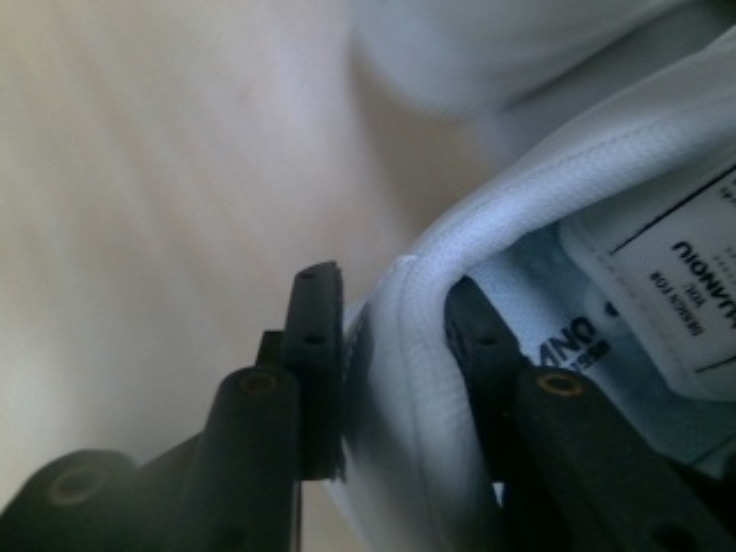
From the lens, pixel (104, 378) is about one hundred eighty millimetres away.
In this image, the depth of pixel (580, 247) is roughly one hundred thirty-seven millimetres.
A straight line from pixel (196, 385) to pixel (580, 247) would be one hundred thirty-seven millimetres long.
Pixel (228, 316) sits one hundred eighty-five millimetres from the camera.
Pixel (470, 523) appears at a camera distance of sixty-eight millimetres.
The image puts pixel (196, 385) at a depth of one hundred eighty-two millimetres.
